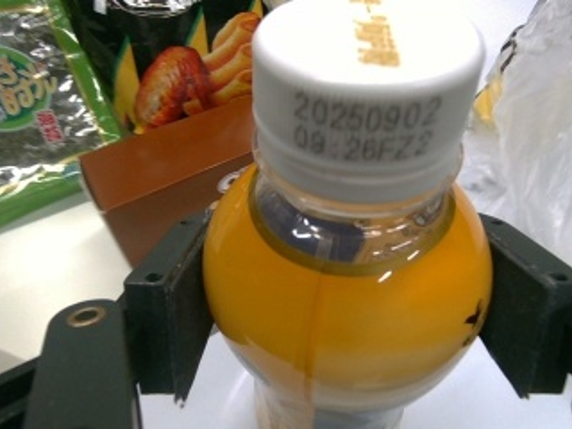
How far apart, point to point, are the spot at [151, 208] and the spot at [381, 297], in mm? 158
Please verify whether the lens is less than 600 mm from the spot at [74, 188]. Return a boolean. True
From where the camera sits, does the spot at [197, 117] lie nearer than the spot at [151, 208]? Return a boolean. False
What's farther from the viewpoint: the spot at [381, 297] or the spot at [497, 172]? spot at [497, 172]
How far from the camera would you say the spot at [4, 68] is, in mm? 233
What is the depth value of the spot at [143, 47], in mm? 213
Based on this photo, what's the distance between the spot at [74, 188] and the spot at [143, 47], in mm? 102
